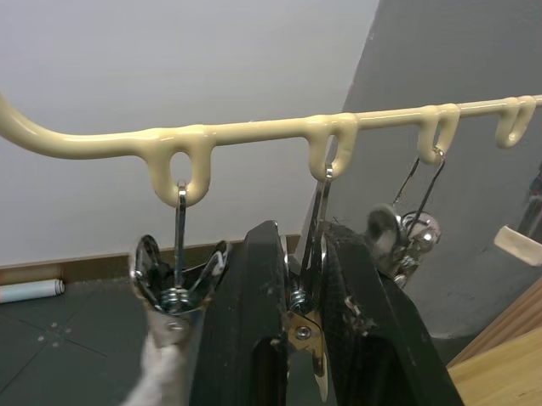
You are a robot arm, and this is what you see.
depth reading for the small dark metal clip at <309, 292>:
3.5 inches
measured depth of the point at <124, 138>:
3.5 inches
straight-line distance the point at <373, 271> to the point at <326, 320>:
0.7 inches
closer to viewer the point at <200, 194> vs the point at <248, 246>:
The point at <248, 246>
